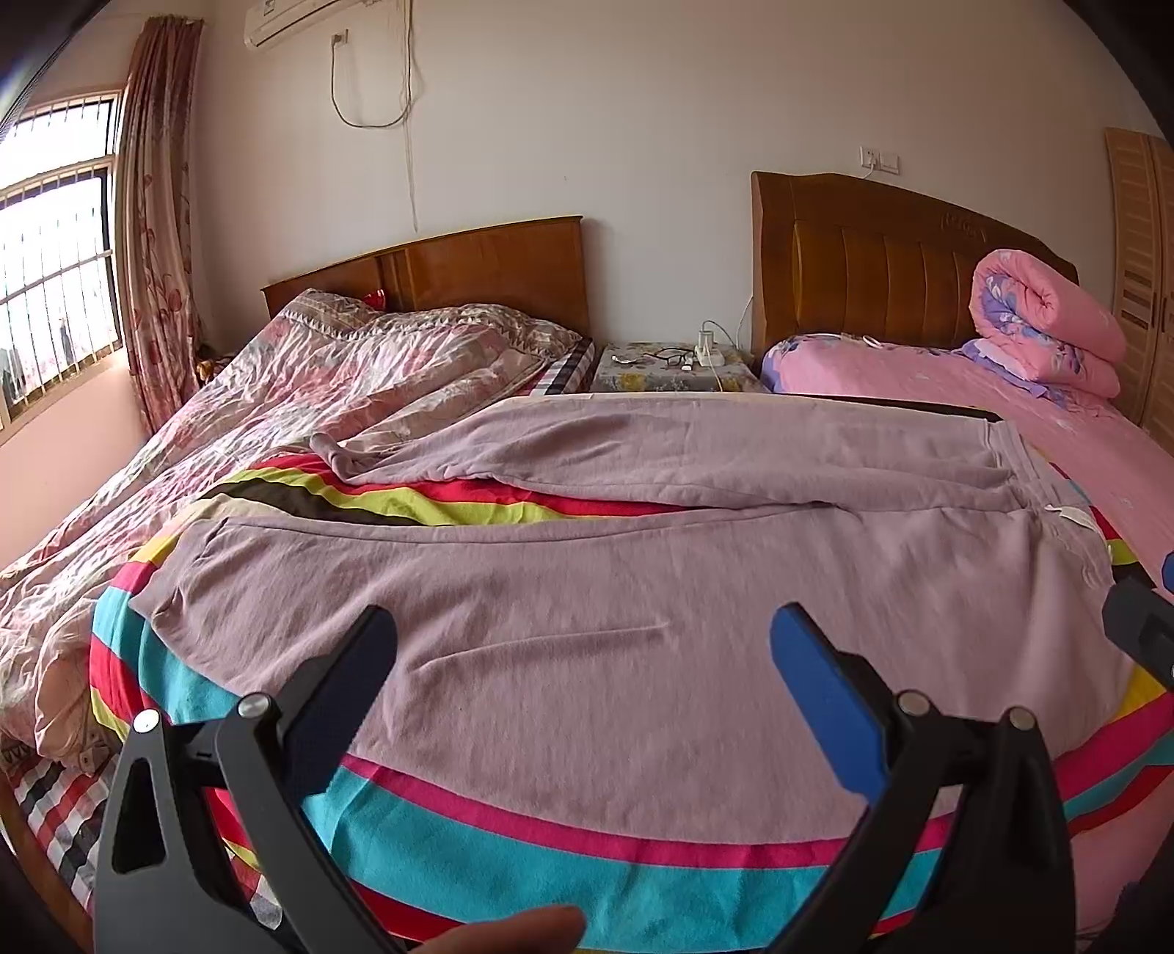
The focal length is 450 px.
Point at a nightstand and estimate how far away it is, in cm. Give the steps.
Position in the image: (642, 365)
Opposite edges: (597, 367), (747, 367)
Span in pixels = 747 - 597 = 150 px
Real span ≈ 47.7 cm
Depth = focal length × real span / span in pixels = 450 × 47.7 / 150 = 143.1 cm
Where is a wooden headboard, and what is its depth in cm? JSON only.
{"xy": [858, 256], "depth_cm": 121.0}
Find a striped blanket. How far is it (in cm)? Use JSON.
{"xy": [450, 856], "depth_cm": 15.3}
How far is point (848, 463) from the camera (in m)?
0.417
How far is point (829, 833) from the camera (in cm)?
14.3
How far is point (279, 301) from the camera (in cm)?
162.5
